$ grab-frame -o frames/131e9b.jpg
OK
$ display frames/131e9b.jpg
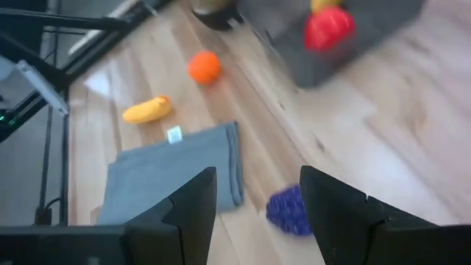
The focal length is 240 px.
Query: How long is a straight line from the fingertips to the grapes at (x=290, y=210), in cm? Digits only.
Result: 12.9
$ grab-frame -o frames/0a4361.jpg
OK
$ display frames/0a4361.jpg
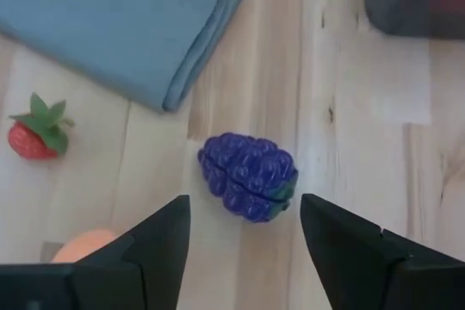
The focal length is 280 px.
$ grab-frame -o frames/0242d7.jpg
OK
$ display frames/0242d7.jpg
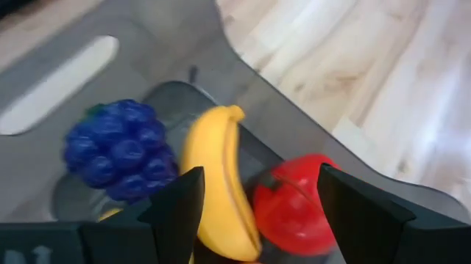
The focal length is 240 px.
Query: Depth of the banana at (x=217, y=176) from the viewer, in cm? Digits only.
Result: 12.8
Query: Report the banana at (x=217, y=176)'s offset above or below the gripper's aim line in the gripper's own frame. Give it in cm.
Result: 1.0 down
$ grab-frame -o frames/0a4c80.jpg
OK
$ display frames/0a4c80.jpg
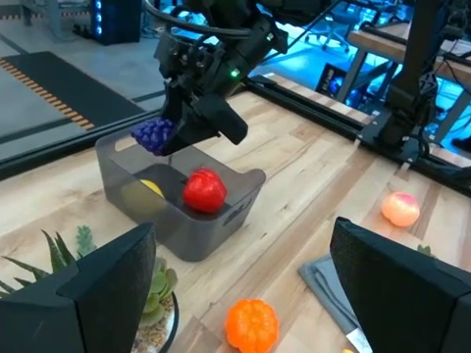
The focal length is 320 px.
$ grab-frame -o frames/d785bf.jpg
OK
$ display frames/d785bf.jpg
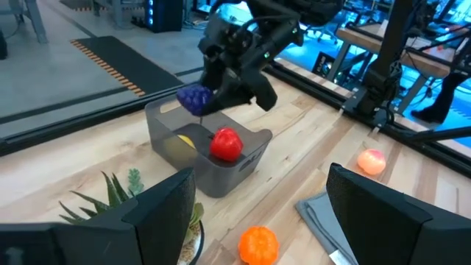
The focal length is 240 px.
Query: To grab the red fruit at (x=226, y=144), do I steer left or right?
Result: left
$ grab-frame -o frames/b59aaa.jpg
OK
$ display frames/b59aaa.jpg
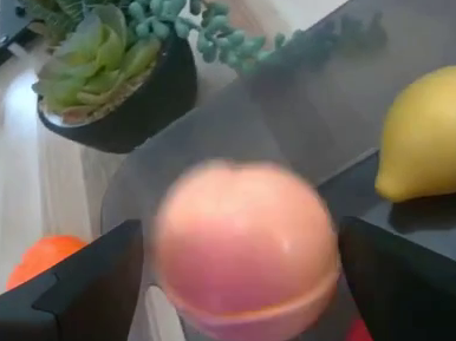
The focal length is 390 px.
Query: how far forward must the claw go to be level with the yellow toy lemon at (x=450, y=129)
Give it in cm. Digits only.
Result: 2.8
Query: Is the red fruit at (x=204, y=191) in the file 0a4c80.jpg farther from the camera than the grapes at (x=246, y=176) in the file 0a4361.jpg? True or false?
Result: true
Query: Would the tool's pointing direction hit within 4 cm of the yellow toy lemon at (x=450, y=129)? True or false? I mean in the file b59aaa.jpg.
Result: false
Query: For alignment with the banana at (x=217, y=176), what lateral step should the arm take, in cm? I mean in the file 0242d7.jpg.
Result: 2.1 to the left
